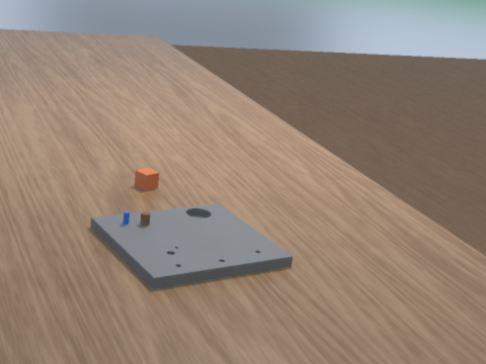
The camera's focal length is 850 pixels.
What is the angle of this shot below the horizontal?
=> around 19 degrees
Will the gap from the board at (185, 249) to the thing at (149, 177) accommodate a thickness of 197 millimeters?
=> no
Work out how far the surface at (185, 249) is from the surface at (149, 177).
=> around 245 millimeters
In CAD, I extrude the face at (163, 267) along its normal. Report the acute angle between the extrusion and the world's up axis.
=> around 0 degrees
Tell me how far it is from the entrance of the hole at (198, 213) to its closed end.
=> around 10 millimeters
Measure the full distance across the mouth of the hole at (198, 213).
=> around 36 millimeters
